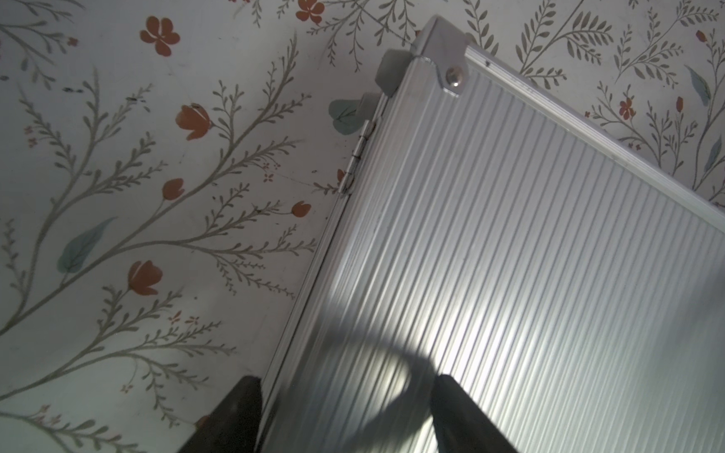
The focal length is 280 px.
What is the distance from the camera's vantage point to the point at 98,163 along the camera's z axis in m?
0.131

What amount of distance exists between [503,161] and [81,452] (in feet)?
0.729

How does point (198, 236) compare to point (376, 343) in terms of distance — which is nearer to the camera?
point (376, 343)

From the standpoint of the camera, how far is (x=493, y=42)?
17.6 centimetres

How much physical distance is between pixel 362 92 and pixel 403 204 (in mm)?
94

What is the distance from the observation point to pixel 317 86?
0.498ft

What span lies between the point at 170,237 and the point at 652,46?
329 millimetres

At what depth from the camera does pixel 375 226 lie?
0.280ft

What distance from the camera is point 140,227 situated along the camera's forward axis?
0.134 meters

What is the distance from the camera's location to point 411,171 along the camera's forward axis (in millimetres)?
90

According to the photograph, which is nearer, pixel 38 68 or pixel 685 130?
pixel 38 68

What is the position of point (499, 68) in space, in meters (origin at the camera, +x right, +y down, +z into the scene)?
(0.048, -0.052, 0.100)

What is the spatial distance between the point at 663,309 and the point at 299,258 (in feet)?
0.522

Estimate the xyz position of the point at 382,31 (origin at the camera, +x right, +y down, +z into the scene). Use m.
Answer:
(0.011, -0.103, 0.160)

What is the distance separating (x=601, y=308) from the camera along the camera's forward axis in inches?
4.28

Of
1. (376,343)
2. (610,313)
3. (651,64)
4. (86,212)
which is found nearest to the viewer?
(376,343)

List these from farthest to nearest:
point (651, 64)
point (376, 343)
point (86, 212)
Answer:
point (651, 64) > point (86, 212) > point (376, 343)

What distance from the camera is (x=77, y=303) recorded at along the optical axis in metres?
0.129

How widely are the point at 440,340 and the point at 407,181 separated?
0.049m

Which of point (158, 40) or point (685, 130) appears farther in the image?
point (685, 130)

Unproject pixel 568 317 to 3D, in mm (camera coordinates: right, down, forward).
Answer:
(77, 32, 106)

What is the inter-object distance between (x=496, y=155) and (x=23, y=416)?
231mm

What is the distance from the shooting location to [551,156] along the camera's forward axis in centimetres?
10.4
